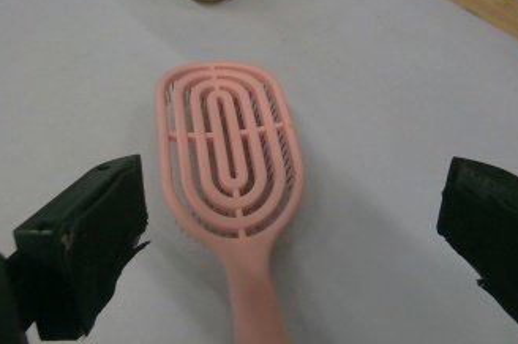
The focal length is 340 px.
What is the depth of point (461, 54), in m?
0.278
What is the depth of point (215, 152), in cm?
17.8
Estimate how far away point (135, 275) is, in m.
0.177
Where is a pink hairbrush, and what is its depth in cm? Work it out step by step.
Pixel: (231, 157)
Edge pixels: (171, 208), (299, 199)
Apparent size = √((299 − 171)² + (208 − 199)²) = 128 px
Real size ≈ 6.2 cm
Distance = focal length × real size ÷ apparent size = 340 × 6.2 ÷ 128 = 16.5 cm
